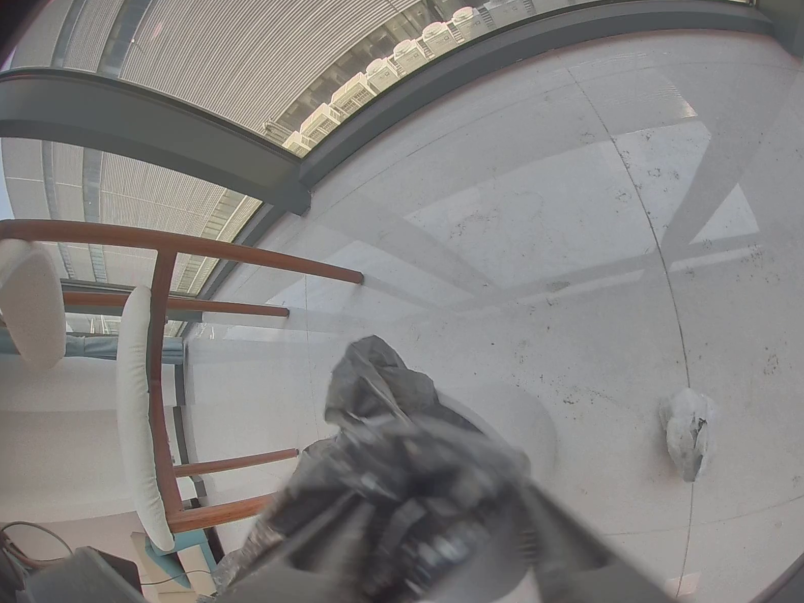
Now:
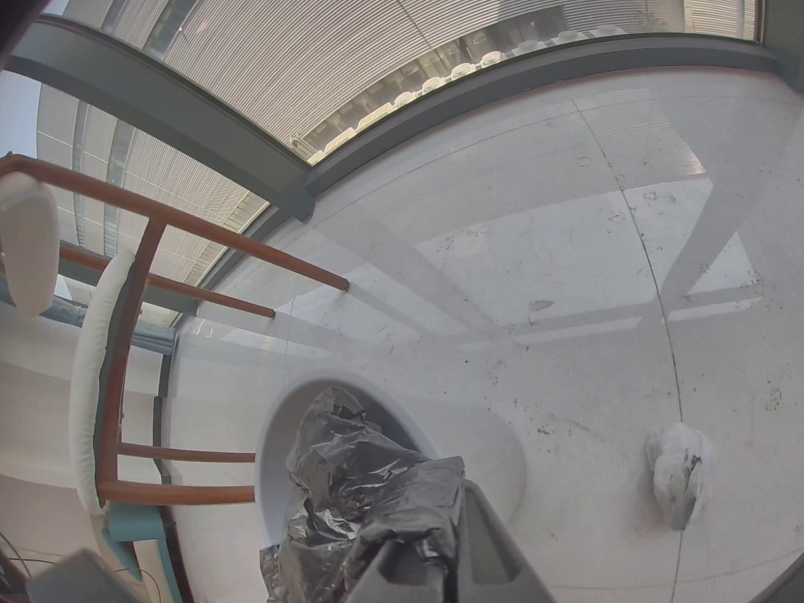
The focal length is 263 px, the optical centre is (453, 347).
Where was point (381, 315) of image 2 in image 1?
[402, 305]
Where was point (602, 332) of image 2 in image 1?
[615, 308]
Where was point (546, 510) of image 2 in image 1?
[576, 469]
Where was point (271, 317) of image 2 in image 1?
[286, 316]
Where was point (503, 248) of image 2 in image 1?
[516, 232]
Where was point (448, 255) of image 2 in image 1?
[461, 241]
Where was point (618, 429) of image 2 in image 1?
[634, 395]
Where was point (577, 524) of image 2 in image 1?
[603, 480]
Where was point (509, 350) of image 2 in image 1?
[531, 330]
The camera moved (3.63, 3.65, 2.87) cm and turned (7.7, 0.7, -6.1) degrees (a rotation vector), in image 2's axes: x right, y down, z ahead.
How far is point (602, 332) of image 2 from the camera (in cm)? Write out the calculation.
Same point in image 1: (615, 308)
Lens distortion: too large to triangulate
Depth by eye ≈ 32.5 cm
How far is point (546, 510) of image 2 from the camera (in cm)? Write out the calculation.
Same point in image 1: (576, 469)
Lens distortion: too large to triangulate
Depth by eye ≈ 29.9 cm
